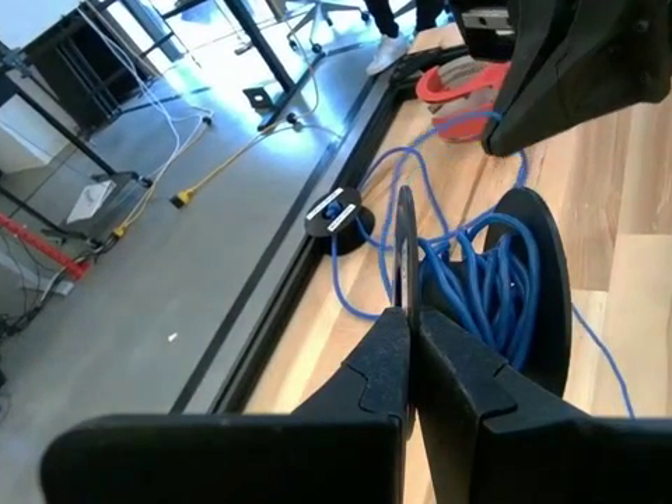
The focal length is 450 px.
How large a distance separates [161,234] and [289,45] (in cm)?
181.0

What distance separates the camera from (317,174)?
239.0cm

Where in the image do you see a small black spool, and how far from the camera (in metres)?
[333, 214], 0.471 metres

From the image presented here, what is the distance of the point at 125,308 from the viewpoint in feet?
7.906

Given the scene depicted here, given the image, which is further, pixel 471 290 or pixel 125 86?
pixel 125 86

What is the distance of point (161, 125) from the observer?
4.084 metres

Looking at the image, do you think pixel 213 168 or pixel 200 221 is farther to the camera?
pixel 213 168

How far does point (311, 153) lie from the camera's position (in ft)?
8.441

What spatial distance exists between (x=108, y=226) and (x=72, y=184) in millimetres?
952

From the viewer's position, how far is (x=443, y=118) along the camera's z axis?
47.4 cm

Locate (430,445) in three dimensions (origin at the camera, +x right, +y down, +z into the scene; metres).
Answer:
(0.018, 0.037, 0.086)

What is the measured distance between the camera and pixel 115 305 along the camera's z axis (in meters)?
2.482

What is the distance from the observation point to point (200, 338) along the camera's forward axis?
1.944 m

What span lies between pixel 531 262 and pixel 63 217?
3.865 meters

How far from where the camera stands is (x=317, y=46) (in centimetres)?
344.8

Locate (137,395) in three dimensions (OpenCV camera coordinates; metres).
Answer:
(-0.809, 0.589, 1.893)

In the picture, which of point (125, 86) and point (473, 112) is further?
point (125, 86)

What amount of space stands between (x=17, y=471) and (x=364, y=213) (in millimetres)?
2215
